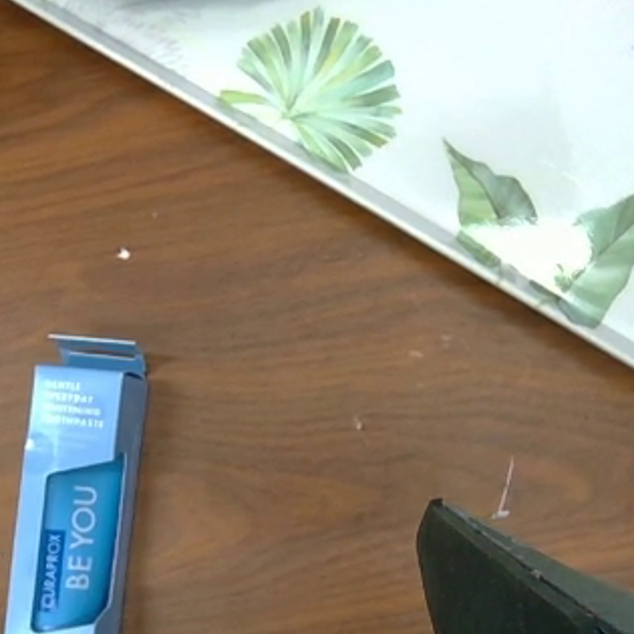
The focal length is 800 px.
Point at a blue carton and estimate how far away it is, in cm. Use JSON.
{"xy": [91, 395], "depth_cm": 30.1}
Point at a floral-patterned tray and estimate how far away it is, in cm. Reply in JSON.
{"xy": [582, 111], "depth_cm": 29.7}
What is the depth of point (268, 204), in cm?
32.5
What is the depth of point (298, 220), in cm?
32.2
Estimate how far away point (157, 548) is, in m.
0.328
